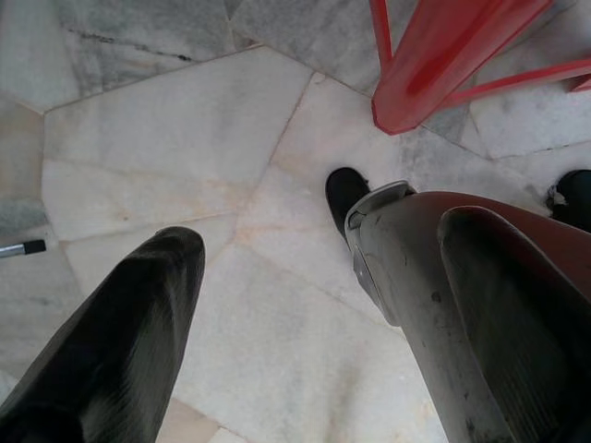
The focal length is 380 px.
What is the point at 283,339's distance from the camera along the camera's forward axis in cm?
64.7

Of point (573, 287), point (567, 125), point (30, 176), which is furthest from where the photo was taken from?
point (30, 176)

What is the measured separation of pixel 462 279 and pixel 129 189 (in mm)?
643

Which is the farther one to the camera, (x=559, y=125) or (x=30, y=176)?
(x=30, y=176)

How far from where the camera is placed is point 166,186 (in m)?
0.633

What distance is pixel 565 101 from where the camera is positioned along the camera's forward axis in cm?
56.8

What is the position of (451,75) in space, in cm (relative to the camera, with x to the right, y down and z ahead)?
(13.5, -13.3, 33.5)

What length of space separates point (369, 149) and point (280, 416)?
1.606 ft

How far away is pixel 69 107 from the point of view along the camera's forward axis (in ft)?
2.072

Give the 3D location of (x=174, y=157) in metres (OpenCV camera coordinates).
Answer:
(-0.211, -0.110, 0.626)

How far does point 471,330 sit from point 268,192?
1.787 feet

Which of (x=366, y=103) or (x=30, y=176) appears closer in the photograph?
(x=366, y=103)

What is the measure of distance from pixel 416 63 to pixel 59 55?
59.2 cm

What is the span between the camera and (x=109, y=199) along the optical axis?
0.645m

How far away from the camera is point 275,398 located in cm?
66.0

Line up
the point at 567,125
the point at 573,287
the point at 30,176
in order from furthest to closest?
1. the point at 30,176
2. the point at 567,125
3. the point at 573,287

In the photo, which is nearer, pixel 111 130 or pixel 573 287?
pixel 573 287

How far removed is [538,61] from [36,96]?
81.6cm

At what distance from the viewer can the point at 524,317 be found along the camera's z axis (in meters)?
0.067

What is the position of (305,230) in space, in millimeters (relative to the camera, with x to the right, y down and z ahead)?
(8, 12, 623)

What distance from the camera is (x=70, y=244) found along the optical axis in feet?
2.170

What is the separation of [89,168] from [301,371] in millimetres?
508

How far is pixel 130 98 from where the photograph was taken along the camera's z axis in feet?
2.033
